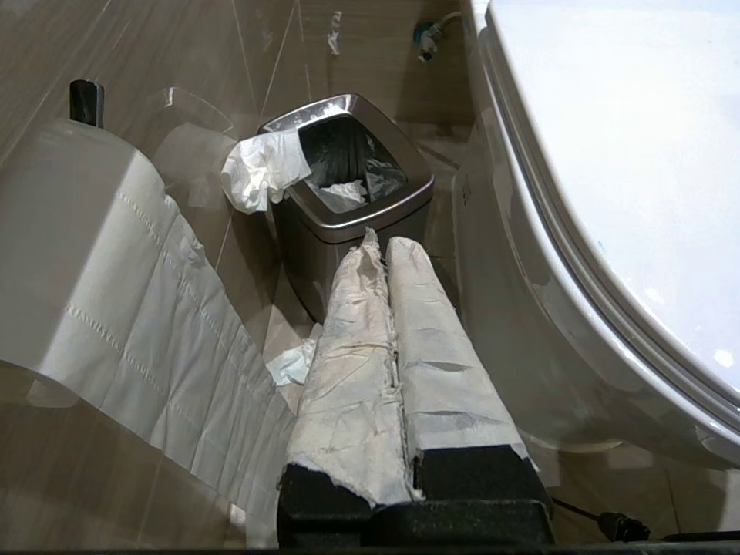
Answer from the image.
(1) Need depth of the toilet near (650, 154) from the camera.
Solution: 43 centimetres
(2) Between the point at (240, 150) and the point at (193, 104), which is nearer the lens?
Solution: the point at (193, 104)
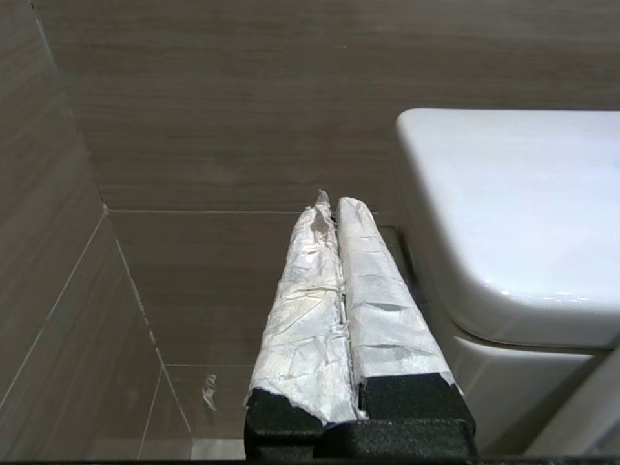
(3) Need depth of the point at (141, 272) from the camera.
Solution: 52 centimetres
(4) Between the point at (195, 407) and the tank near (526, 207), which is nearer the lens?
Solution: the tank near (526, 207)
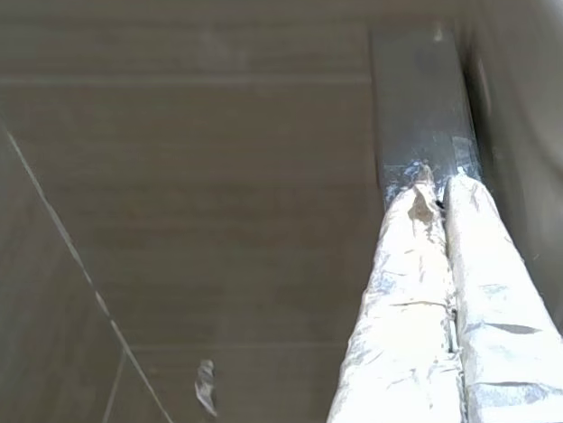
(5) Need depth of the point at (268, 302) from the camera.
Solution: 57 centimetres
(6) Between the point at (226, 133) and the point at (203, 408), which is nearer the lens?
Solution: the point at (226, 133)
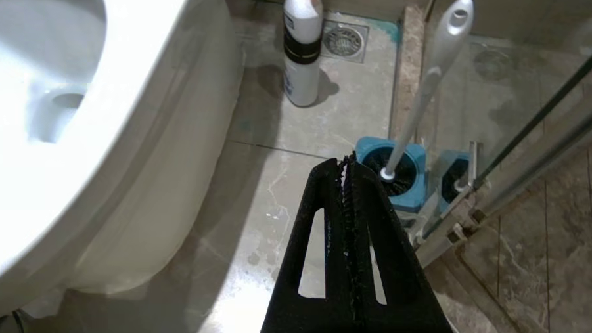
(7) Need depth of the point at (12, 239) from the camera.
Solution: 30 centimetres
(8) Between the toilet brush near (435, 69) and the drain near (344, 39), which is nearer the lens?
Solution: the toilet brush
